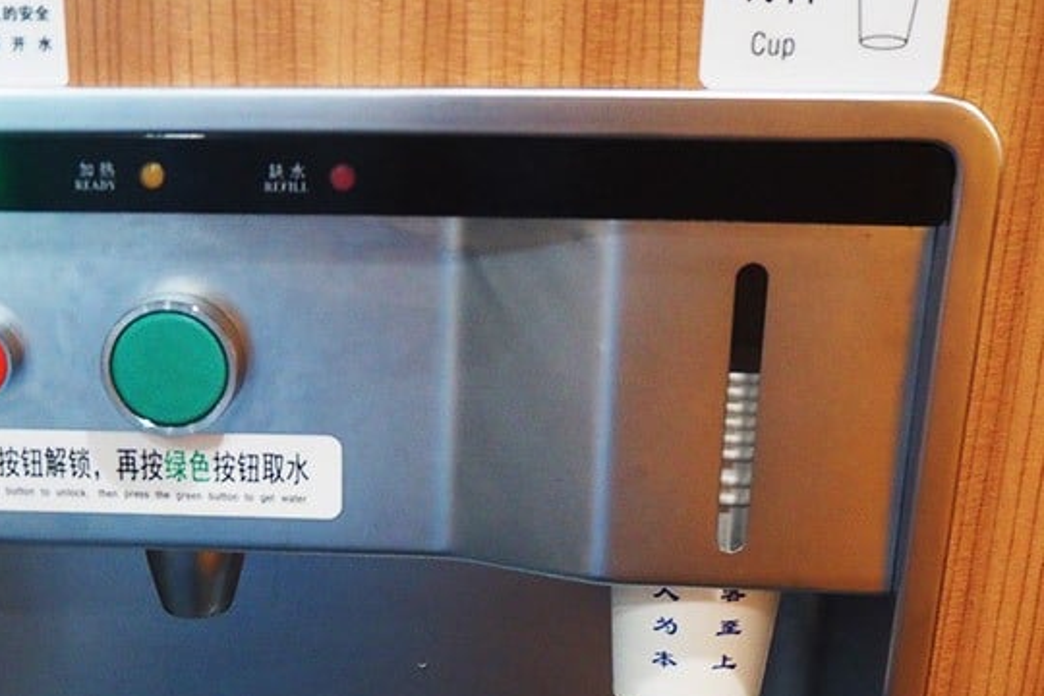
The real-world width of the dispenser nozzle located at (196, 580) is close to 3 centimeters.
Seen from the camera, the dispenser nozzle located at (196, 580) lies at a depth of 82 centimeters.
The black indicator strip located at (372, 180) sits 73 centimeters from the camera.
The instruction label located at (107, 472) appears at a camera distance of 76 centimeters.
